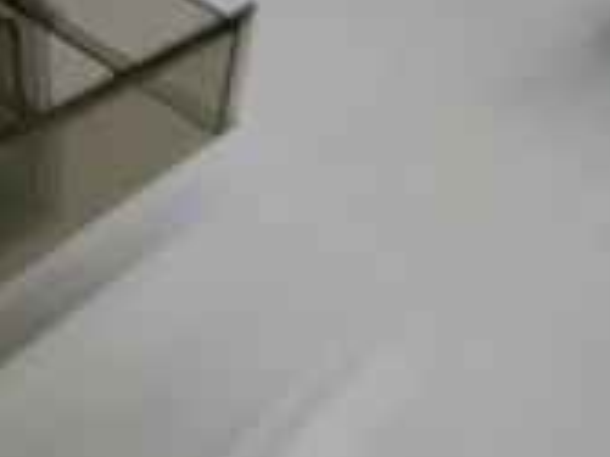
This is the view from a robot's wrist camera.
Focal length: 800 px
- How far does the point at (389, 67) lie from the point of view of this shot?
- The depth is 14 inches.
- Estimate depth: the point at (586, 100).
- About 14 inches from the camera.
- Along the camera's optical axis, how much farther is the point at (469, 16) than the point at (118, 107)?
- It's 10 inches farther away.
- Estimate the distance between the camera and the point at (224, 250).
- It's 10 inches away.
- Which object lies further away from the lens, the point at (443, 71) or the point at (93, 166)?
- That's the point at (443, 71).
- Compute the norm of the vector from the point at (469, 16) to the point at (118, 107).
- roughly 12 inches
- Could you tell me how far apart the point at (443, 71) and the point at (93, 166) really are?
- Close to 10 inches.
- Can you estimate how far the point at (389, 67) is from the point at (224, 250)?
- Roughly 5 inches in a straight line.
